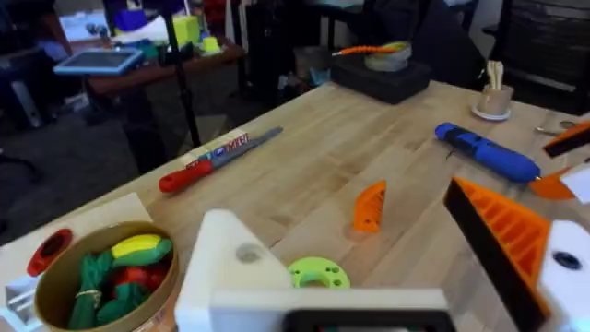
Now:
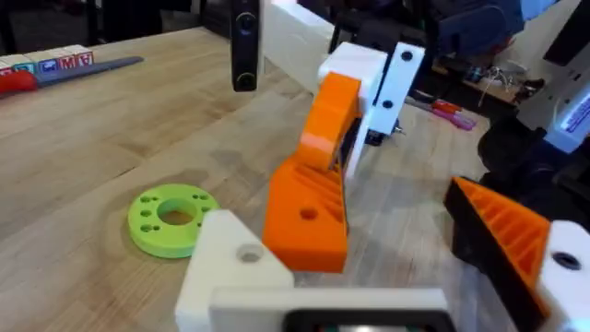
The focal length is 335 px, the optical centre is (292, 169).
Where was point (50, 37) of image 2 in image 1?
[212, 87]
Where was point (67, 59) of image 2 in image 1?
[231, 143]
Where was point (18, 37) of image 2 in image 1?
[192, 92]
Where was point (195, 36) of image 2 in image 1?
[324, 94]
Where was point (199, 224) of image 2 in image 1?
hidden
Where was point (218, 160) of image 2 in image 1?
[346, 227]
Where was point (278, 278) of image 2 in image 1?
on the gripper
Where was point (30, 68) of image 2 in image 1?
[209, 156]
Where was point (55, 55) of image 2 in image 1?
[223, 142]
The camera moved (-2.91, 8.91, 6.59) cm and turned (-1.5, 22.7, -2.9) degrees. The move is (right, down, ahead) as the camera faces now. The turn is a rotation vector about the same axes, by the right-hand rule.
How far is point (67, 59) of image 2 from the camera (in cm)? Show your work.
In image 1: (231, 143)
Lens distortion: small
Without the rotation = (231, 143) rotated by (1.5, -22.7, 2.9) degrees = (76, 121)
Parallax in y = 121 - 59 = 62 px
Pixels from centre = 121 - 169 = -48 px
Depth = (focal length × move down - pixels from centre × move ahead) / parallax = (335 × 8.91 - (-48) × 6.59) / 62 = (2984.85 - (-316.32)) / 62 = 3301.17 / 62 = 53.2 cm
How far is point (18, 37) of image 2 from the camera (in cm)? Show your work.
In image 1: (192, 92)
Lens distortion: small
Without the rotation = (192, 92) rotated by (1.5, -22.7, 2.9) degrees = (22, 53)
Parallax in y = 53 - 37 = 16 px
Pixels from centre = 53 - 169 = -116 px
Depth = (focal length × move down - pixels from centre × move ahead) / parallax = (335 × 8.91 - (-116) × 6.59) / 16 = (2984.85 - (-764.44)) / 16 = 3749.29 / 16 = 234.3 cm
